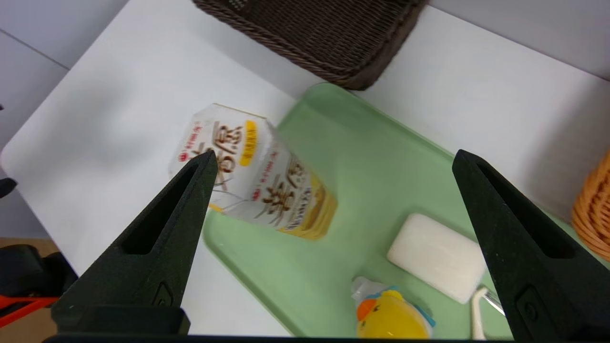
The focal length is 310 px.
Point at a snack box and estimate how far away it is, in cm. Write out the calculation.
Pixel: (257, 186)
Edges: (239, 219), (276, 132)
Span in the image = √((276 − 239)² + (219 − 132)²) = 95 px
Physical span ≈ 5.6 cm
Depth = focal length × physical span ÷ span in the image = 310 × 5.6 ÷ 95 = 18.3 cm
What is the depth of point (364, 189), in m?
0.368
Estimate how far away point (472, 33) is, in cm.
38.9
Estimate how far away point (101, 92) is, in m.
0.526
